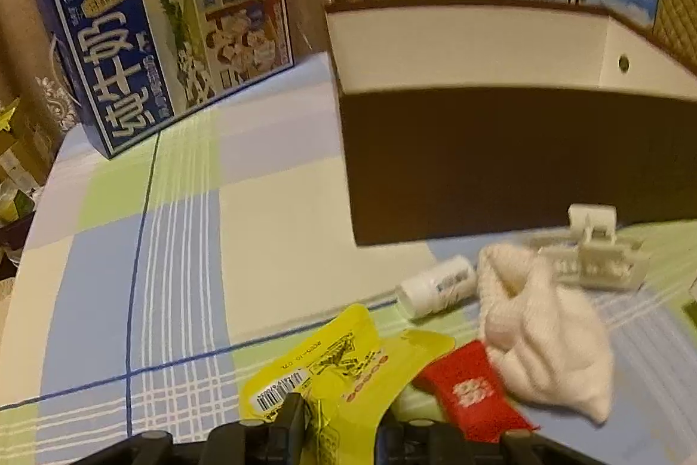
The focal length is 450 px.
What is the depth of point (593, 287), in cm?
27.1
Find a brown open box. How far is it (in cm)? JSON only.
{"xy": [529, 168], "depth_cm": 26.7}
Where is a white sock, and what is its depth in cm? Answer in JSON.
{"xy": [540, 335], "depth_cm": 20.1}
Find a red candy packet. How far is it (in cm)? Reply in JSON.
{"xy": [466, 391], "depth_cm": 21.2}
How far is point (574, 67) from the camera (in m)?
0.432
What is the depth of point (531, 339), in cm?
20.4
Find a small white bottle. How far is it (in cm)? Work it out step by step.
Position in the image: (437, 287)
Opposite edges: (429, 269), (447, 308)
Apparent size = √((447 − 429)² + (308 − 269)²) = 43 px
Physical size ≈ 2.7 cm
Distance from the camera = focal length × physical size / apparent size = 450 × 2.7 / 43 = 28.3 cm
